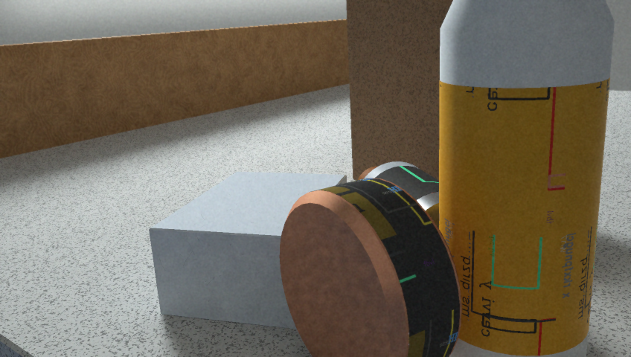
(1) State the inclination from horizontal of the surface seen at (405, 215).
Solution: Roughly 31 degrees
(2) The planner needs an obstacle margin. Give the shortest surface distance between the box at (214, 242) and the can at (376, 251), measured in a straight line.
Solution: Roughly 5mm
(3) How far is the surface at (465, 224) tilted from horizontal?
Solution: Roughly 90 degrees
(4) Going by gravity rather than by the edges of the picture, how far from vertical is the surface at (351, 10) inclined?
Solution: Roughly 0 degrees
